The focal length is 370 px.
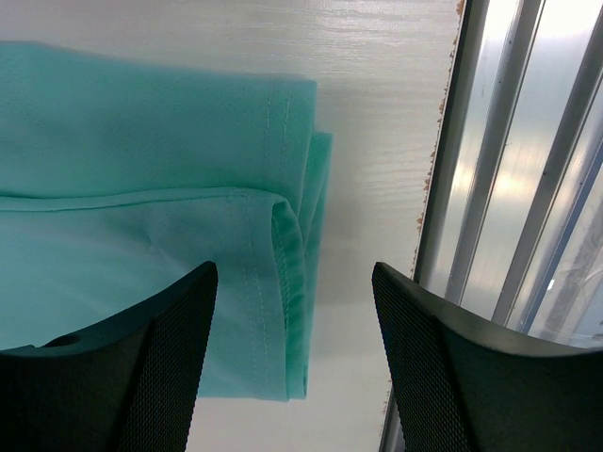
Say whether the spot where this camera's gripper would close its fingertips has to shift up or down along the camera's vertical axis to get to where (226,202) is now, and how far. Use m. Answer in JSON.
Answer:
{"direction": "up", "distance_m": 0.027}

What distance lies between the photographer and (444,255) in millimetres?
172

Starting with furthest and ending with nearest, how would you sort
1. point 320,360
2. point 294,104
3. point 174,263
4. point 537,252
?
1. point 320,360
2. point 537,252
3. point 174,263
4. point 294,104

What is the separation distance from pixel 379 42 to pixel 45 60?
0.106 meters

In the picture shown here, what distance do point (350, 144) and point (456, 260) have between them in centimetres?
8.0

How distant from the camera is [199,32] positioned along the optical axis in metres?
0.117

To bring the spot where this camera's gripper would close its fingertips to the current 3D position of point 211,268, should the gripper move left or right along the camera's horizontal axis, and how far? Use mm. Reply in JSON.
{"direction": "left", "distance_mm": 32}

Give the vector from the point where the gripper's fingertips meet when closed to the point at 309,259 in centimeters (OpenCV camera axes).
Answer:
(0.6, -0.4, 1.3)

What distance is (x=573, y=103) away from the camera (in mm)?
137

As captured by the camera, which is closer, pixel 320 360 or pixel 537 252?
pixel 537 252

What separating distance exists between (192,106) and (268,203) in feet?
0.135

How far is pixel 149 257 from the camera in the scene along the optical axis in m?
0.150

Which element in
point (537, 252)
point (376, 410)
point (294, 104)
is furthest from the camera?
point (376, 410)

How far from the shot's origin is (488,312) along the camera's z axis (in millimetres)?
194

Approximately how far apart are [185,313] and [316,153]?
7.1 centimetres

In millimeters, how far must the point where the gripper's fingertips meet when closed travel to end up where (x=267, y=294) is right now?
16

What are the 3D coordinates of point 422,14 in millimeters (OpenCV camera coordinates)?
(39, -69, 119)

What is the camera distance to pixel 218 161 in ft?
0.431

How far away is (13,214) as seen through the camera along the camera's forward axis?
0.136 metres

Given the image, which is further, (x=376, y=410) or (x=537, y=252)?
(x=376, y=410)

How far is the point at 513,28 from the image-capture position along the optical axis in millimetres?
123

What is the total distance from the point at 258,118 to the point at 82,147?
0.205 feet

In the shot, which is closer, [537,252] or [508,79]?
[508,79]

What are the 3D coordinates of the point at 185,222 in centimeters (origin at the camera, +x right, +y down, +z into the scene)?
(-4.4, -0.2, 13.9)

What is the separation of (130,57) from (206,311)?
89 millimetres

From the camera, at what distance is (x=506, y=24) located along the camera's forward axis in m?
0.122

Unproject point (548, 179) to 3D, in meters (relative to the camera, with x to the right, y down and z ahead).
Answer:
(0.103, -0.020, 0.154)
